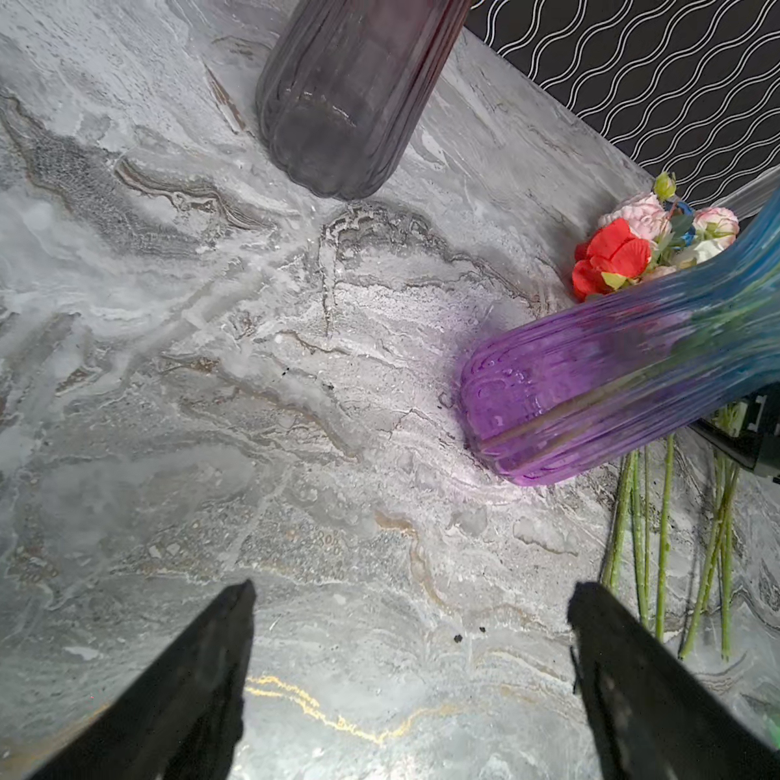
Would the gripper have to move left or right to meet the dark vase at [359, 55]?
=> left
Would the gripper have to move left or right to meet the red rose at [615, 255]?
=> right
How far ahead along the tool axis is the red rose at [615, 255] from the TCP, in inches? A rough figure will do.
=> 14 inches
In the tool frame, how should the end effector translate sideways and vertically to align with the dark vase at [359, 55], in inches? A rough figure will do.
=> left: 1 inch / up: 5 inches
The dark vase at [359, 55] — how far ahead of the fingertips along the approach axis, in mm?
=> 223 millimeters
